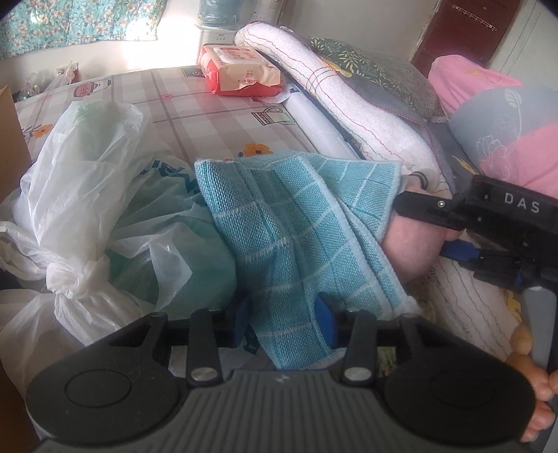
Q: The teal towel @ (300, 230) and the red tissue pack @ (241, 71): which of them is farther from the lens?
A: The red tissue pack, I'd say.
Q: Pixel (110, 45) and the bed @ (195, 105): which of them is farther from the lens?
A: Pixel (110, 45), I'd say.
Q: Pixel (296, 31) and pixel (334, 76): which of them is farther from the lens?
A: Pixel (296, 31), I'd say.
Q: Pixel (301, 218) and pixel (181, 43): which of them is farther from the lens?
A: Pixel (181, 43), I'd say.
Q: What's the z-distance of pixel (121, 111) from the camera?
A: About 13.5 centimetres from the camera.
Q: the depth at pixel (138, 121)?
A: About 13.3 centimetres.
Q: If I drew a straight line from pixel (334, 76) to the bed @ (195, 105), how long would it be?
A: I get 21.3 centimetres.
